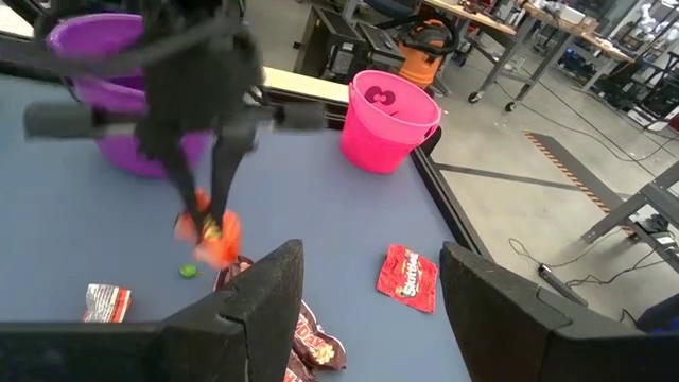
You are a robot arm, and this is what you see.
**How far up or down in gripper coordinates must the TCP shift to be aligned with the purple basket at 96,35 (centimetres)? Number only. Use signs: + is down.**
-8.6

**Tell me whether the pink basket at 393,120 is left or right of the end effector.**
right

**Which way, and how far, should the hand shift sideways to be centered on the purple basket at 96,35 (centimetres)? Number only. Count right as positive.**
-26.8

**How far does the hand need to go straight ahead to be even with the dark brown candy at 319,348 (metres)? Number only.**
0.144

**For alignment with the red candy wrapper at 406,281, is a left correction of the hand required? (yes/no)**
no

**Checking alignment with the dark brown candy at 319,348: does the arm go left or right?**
left

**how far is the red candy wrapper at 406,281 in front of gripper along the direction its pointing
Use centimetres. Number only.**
25.8

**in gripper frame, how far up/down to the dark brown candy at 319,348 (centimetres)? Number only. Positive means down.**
18.4

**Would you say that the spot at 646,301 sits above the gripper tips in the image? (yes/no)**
no

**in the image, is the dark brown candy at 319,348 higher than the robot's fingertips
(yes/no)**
no

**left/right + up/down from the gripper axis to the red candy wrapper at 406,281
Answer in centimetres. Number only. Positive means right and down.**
[6.8, 19.2]

